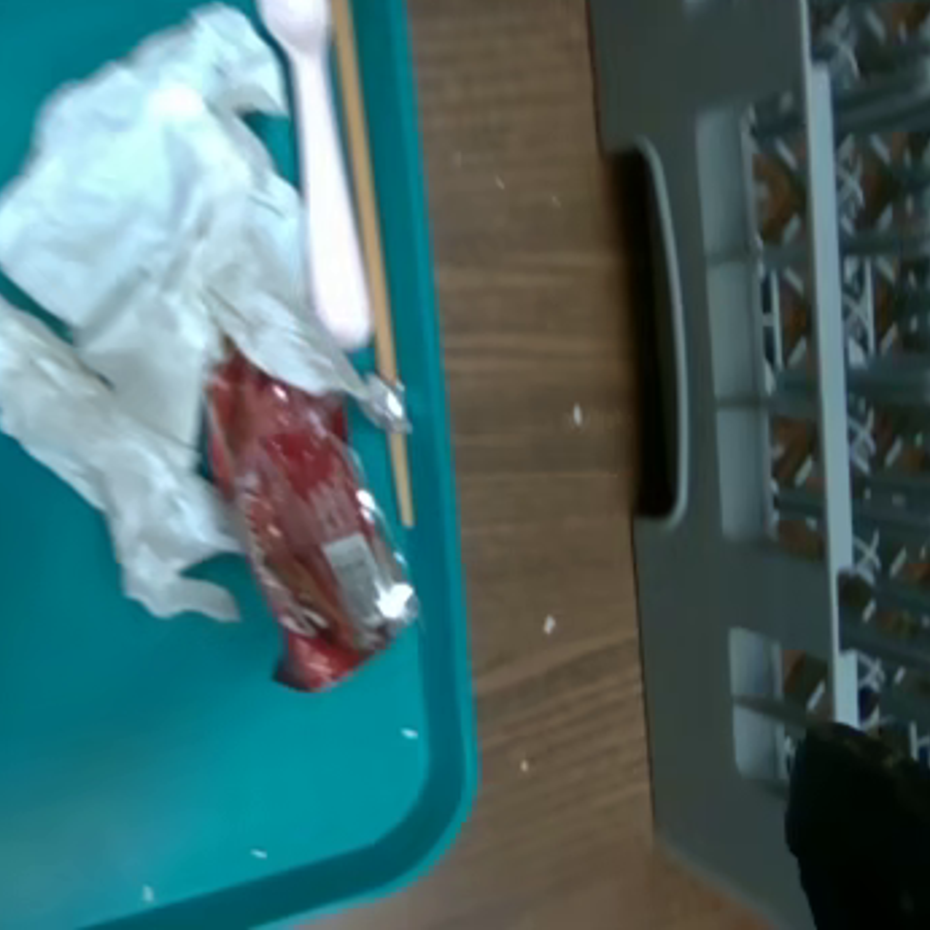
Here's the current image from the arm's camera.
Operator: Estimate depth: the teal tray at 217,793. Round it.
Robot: about 33 cm
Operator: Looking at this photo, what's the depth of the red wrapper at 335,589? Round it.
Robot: about 29 cm
